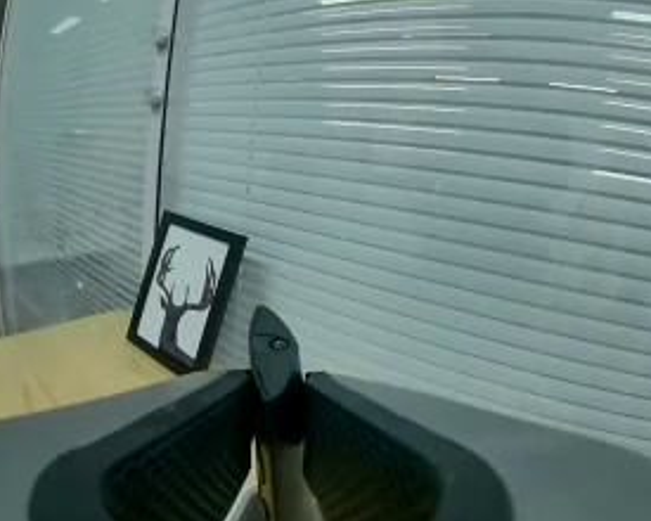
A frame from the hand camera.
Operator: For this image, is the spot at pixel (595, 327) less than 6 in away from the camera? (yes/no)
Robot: No.
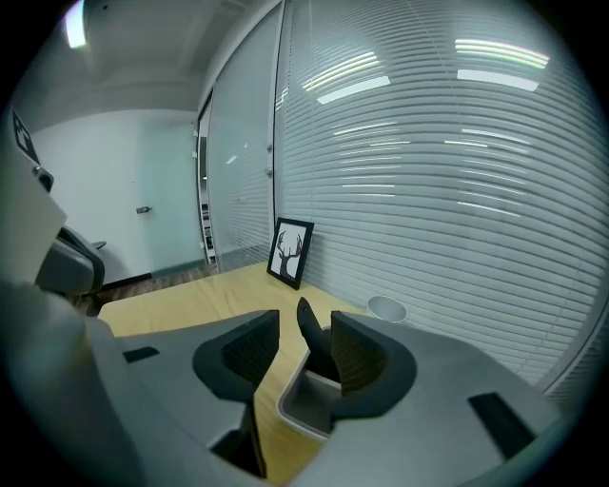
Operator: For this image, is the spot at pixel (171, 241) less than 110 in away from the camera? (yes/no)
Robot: Yes.
